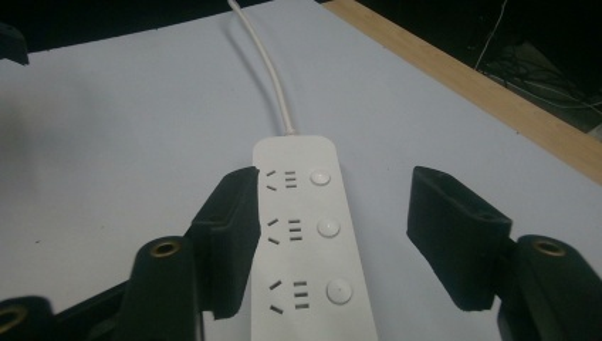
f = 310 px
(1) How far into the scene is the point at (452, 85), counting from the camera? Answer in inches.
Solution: 15
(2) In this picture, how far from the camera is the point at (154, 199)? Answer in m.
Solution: 0.25
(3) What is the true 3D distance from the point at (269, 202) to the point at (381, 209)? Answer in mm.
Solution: 97
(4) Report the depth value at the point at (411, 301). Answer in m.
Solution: 0.21
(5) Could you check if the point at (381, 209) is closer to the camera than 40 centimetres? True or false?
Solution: true
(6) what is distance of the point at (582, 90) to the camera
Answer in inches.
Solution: 60
